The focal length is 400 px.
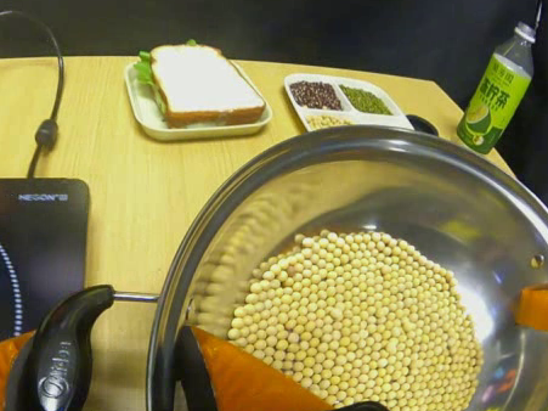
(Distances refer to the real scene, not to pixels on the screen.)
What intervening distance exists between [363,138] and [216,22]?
1.429ft

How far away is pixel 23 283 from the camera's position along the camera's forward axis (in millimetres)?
177

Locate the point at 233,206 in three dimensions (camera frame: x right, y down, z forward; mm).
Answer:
(-17, 0, 164)

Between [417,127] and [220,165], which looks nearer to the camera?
[220,165]

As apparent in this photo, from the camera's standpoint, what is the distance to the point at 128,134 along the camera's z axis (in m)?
0.35

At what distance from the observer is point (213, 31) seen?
0.54 m

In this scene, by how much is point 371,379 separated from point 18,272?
0.677 feet

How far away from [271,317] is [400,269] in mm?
96

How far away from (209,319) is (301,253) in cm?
7.5

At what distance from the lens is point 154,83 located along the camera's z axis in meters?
0.36

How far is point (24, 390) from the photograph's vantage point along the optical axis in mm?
82

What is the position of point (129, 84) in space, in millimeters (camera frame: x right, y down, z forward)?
(-151, -150, 380)

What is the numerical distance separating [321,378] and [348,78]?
0.42 meters

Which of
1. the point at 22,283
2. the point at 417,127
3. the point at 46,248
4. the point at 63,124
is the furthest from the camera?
the point at 417,127

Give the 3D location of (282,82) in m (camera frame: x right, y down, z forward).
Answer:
(0.019, -0.178, 0.485)

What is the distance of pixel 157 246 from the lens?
276 mm

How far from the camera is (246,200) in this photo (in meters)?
0.17

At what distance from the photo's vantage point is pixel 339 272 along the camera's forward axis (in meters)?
0.23

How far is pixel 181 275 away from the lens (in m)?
0.14

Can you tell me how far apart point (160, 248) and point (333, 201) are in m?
0.13

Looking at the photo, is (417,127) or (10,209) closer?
(10,209)

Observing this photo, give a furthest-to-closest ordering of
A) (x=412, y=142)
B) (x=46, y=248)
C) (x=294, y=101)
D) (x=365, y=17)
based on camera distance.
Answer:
1. (x=365, y=17)
2. (x=294, y=101)
3. (x=412, y=142)
4. (x=46, y=248)

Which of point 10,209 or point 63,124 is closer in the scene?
point 10,209
